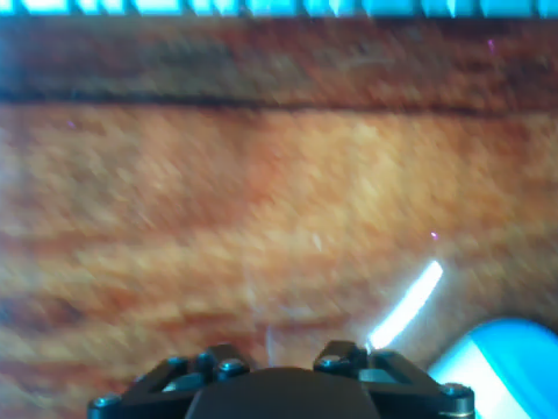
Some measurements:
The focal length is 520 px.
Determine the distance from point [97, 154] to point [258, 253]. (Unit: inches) Around 5.4 inches, point to point.
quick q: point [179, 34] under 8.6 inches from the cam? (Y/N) N.
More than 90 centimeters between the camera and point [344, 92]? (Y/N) N.
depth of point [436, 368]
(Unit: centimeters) Roughly 38.8 centimeters.
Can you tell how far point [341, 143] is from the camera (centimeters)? 37.3 centimeters or so.
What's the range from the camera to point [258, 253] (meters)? About 0.390 meters.
